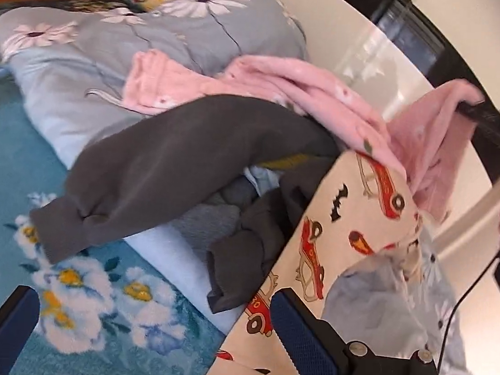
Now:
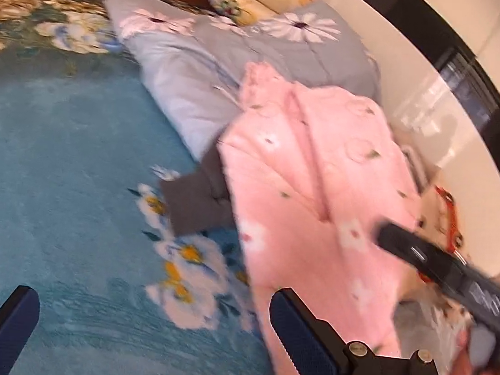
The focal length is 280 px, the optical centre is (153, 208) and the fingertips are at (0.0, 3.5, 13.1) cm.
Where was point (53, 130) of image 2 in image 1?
out of view
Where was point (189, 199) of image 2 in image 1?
[57, 224]
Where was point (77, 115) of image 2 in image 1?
out of view
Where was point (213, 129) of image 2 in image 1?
[82, 142]
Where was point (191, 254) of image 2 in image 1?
[70, 277]
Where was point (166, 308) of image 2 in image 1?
[48, 336]
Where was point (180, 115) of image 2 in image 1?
[53, 135]
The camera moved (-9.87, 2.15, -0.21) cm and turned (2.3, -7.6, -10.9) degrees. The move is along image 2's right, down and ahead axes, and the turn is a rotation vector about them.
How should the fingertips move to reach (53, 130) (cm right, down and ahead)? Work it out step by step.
In image 1: out of view, so can't triangulate
Depth by eye: about 29.3 cm
Right of the camera: about -11.3 cm
Down from the camera: about -8.8 cm
From the fingertips = (right, down, depth) - fingertips = (-11.3, -8.8, 29.3) - (0.0, 3.5, 13.1) = (-11.3, -12.3, 16.2) cm
Between the fingers? no
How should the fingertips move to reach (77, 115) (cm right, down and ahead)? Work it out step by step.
In image 1: out of view, so can't triangulate
Depth by eye: about 31.8 cm
Right of the camera: about -9.2 cm
Down from the camera: about -11.2 cm
From the fingertips = (right, down, depth) - fingertips = (-9.2, -11.2, 31.8) - (0.0, 3.5, 13.1) = (-9.2, -14.7, 18.7) cm
Between the fingers? no
